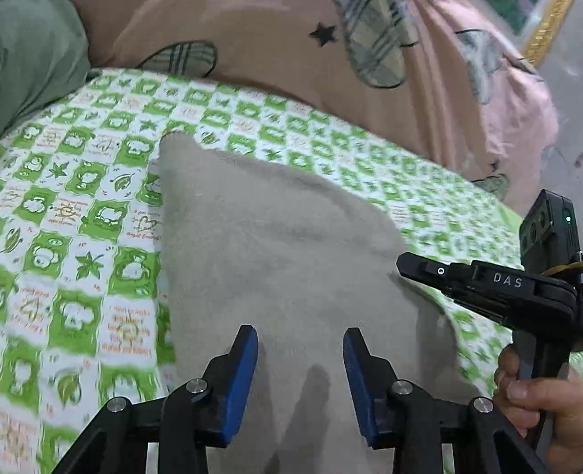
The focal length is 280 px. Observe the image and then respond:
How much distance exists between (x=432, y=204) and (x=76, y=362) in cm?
53.2

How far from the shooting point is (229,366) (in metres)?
0.083

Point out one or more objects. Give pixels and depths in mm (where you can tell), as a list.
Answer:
- pink quilt (284,28): 352 mm
- green-and-white checked sheet (59,253)
- beige knit cloth (271,239)

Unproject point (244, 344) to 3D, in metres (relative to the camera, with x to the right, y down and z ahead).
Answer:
(-0.018, 0.040, 0.097)

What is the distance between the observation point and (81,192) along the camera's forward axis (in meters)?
0.209

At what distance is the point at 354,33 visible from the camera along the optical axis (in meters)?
0.369

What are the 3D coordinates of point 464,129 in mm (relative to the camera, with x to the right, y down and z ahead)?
(411, -270, 544)

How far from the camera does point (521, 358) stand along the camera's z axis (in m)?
0.129

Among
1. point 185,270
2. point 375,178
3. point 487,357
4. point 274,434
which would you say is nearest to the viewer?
point 274,434

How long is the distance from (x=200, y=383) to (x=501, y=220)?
79.5 centimetres

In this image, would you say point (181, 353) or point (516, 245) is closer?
point (181, 353)

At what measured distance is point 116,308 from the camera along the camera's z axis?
0.538 ft

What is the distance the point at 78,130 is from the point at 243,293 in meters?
0.295

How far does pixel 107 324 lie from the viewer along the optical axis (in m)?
0.154

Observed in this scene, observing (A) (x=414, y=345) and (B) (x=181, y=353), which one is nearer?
(B) (x=181, y=353)

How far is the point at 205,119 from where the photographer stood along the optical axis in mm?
342

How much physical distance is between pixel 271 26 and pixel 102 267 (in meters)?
0.409

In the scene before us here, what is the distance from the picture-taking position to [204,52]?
0.369 m
